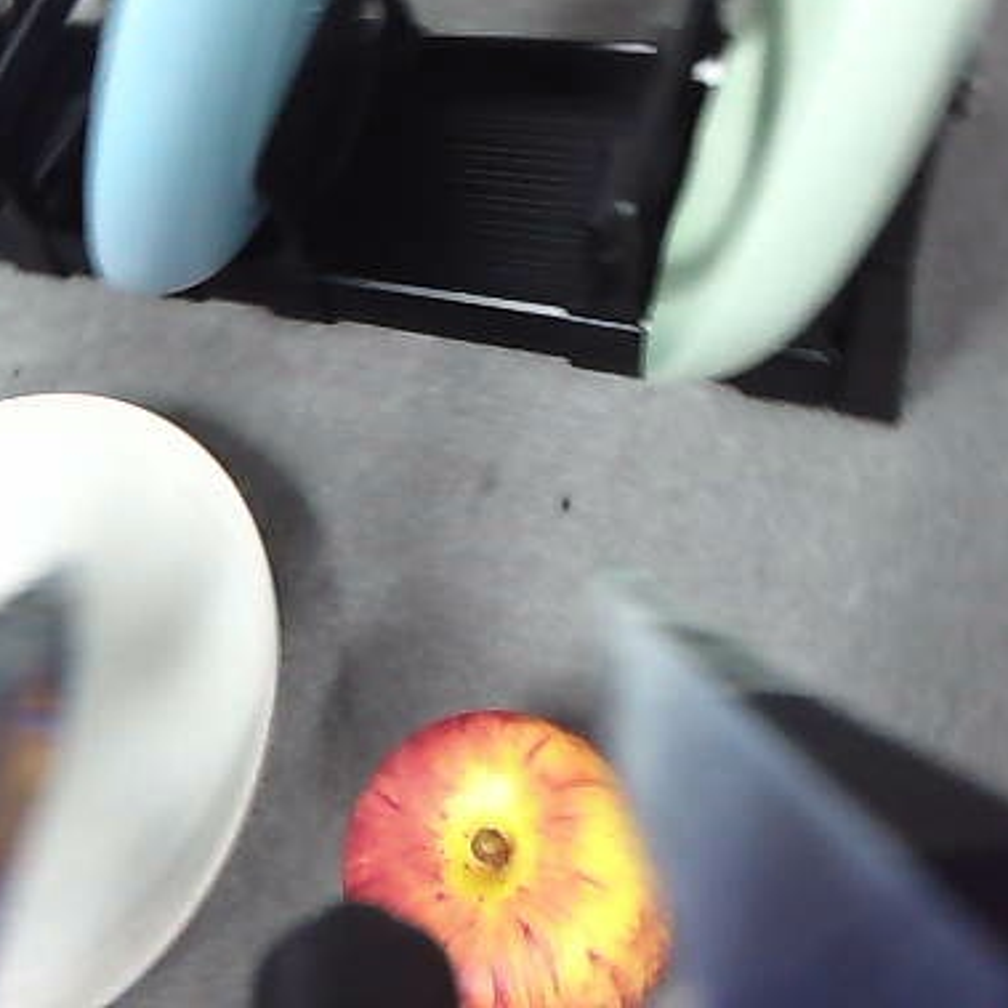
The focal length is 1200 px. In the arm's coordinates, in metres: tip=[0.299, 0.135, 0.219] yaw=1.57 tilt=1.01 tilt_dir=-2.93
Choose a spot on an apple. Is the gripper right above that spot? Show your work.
Apple: pixel (504, 863)
Going straight down, the gripper lands at: (548, 878)
Error right in the image ≈ -0.010 m
Error up in the image ≈ 0.004 m
Image right, in the arm's axes = (cos(yaw), sin(yaw)) = (cos(1.57), sin(1.57)) = (0.001, 1.000)
Image up, in the arm's axes = (-sin(yaw), cos(yaw)) = (-1.000, 0.001)
Move = error right · image right + error up · image up = -0.010 · (0.001, 1.000) + 0.004 · (-1.000, 0.001) = (-0.004, -0.010) m
Target = tip + move = (0.299, 0.135) + (-0.004, -0.010) = (0.295, 0.125) m
Distance to move = √((-0.004)² + (-0.010)²) = 0.011 m
Lined up (within 0.02 m)? 0.011 < 0.02, so yes
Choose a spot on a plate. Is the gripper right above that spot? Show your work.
Plate: pixel (118, 557)
Going straight down, the gripper lands at: (548, 878)
Error right in the image ≈ -0.138 m
Error up in the image ≈ 0.115 m
Image right, in the arm's axes = (cos(yaw), sin(yaw)) = (cos(1.57), sin(1.57)) = (0.001, 1.000)
Image up, in the arm's axes = (-sin(yaw), cos(yaw)) = (-1.000, 0.001)
Move = error right · image right + error up · image up = -0.138 · (0.001, 1.000) + 0.115 · (-1.000, 0.001) = (-0.115, -0.138) m
Target = tip + move = (0.299, 0.135) + (-0.115, -0.138) = (0.184, -0.003) m
Distance to move = √((-0.115)² + (-0.138)²) = 0.180 m
Lined up (within 0.02 m)? 0.180 ≥ 0.02, so no
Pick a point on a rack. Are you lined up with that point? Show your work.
Rack: pixel (504, 184)
Going straight down, the gripper lands at: (548, 878)
Error right in the image ≈ 0.000 m
Error up in the image ≈ 0.228 m
Image right, in the arm's axes = (cos(yaw), sin(yaw)) = (cos(1.57), sin(1.57)) = (0.001, 1.000)
Image up, in the arm's axes = (-sin(yaw), cos(yaw)) = (-1.000, 0.001)
Move = error right · image right + error up · image up = 0.000 · (0.001, 1.000) + 0.228 · (-1.000, 0.001) = (-0.228, 0.000) m
Target = tip + move = (0.299, 0.135) + (-0.228, 0.000) = (0.071, 0.135) m
Distance to move = √((-0.228)² + 0.000²) = 0.228 m
Lined up (within 0.02 m)? 0.228 ≥ 0.02, so no
